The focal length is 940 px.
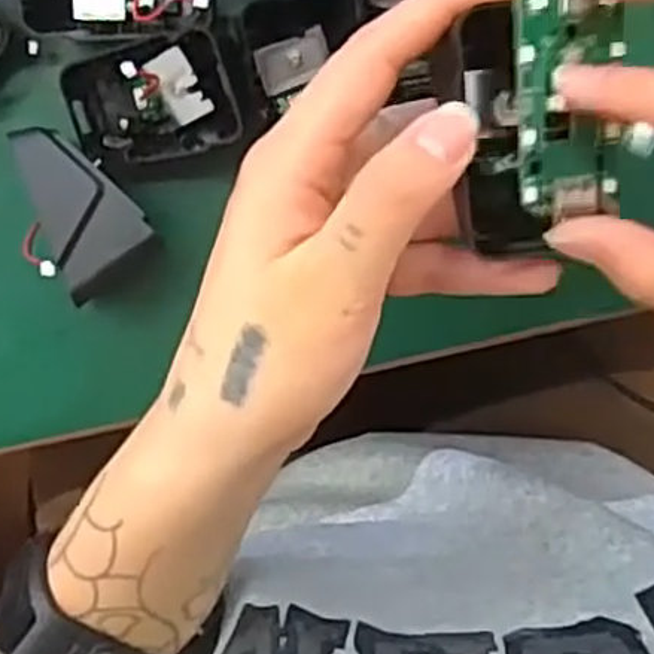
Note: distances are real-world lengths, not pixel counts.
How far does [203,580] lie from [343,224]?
0.432 feet

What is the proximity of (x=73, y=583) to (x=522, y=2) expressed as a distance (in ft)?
0.690

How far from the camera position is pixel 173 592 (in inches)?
11.77

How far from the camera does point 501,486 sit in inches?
15.27

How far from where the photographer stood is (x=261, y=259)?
0.802ft

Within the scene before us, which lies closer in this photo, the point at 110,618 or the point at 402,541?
the point at 110,618

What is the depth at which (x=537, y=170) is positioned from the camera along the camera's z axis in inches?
9.88

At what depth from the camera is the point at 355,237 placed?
23.3 centimetres

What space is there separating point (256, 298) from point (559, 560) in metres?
0.160

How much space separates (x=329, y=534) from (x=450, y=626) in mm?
98

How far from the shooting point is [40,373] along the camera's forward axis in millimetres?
390

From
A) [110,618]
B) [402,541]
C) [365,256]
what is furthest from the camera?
[402,541]

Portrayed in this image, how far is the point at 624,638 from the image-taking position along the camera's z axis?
0.915 feet

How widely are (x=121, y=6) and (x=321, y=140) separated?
0.149 m

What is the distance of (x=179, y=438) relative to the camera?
26.0 cm

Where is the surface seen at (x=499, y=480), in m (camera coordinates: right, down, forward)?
(0.069, 0.060, 0.389)

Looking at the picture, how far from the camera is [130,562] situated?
0.925 ft

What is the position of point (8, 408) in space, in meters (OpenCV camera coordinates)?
(-0.129, 0.032, 0.391)

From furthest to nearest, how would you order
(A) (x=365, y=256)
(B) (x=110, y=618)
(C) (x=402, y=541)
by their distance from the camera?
(C) (x=402, y=541) → (B) (x=110, y=618) → (A) (x=365, y=256)

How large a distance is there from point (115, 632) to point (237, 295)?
0.117 metres

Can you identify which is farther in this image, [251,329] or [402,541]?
[402,541]

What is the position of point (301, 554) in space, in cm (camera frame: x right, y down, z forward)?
(-1.0, 8.5, 37.3)
